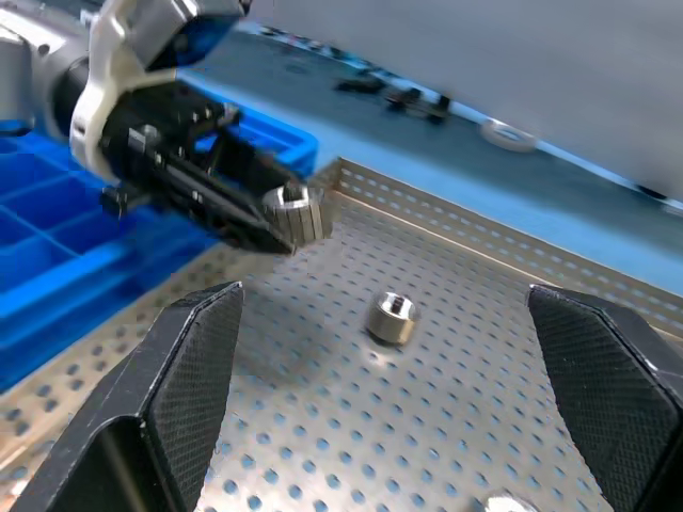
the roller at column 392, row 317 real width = 3.5 cm
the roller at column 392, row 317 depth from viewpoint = 29.7 cm
